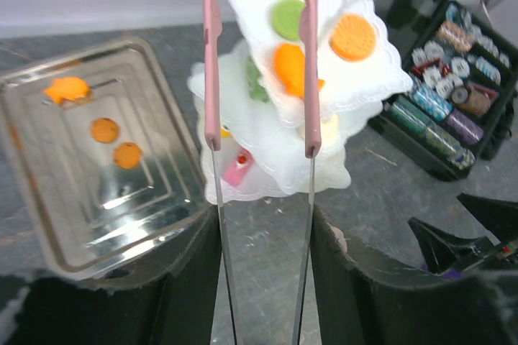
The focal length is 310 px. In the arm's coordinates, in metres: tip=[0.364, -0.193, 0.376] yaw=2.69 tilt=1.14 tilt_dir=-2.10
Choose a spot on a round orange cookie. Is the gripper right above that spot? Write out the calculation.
Round orange cookie: pixel (128, 152)
Going straight down, the gripper lands at: (228, 240)
Gap right in the picture ~ -0.162 m
Gap up in the picture ~ 0.137 m
Picture right, in the arm's axes = (cos(yaw), sin(yaw)) = (cos(2.69), sin(2.69)) = (-0.900, 0.436)
Picture up, in the arm's axes = (-sin(yaw), cos(yaw)) = (-0.436, -0.900)
Move = gap right * picture right + gap up * picture up = -0.162 * (-0.900, 0.436) + 0.137 * (-0.436, -0.900) = (0.086, -0.194) m
Goal = tip + move = (0.364, -0.193) + (0.086, -0.194) = (0.450, -0.387) m
Distance to move = sqrt(0.086**2 + (-0.194)**2) = 0.212 m
Lined up (within 0.02 m)? 0.212 >= 0.02, so no
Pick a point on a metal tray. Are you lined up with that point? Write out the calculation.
Metal tray: pixel (108, 211)
Going straight down, the gripper lands at: (228, 240)
Gap right in the picture ~ -0.185 m
Gap up in the picture ~ 0.044 m
Picture right, in the arm's axes = (cos(yaw), sin(yaw)) = (cos(2.69), sin(2.69)) = (-0.900, 0.436)
Picture up, in the arm's axes = (-sin(yaw), cos(yaw)) = (-0.436, -0.900)
Move = gap right * picture right + gap up * picture up = -0.185 * (-0.900, 0.436) + 0.044 * (-0.436, -0.900) = (0.147, -0.120) m
Goal = tip + move = (0.364, -0.193) + (0.147, -0.120) = (0.511, -0.313) m
Distance to move = sqrt(0.147**2 + (-0.120)**2) = 0.190 m
Lined up (within 0.02 m)? 0.190 >= 0.02, so no
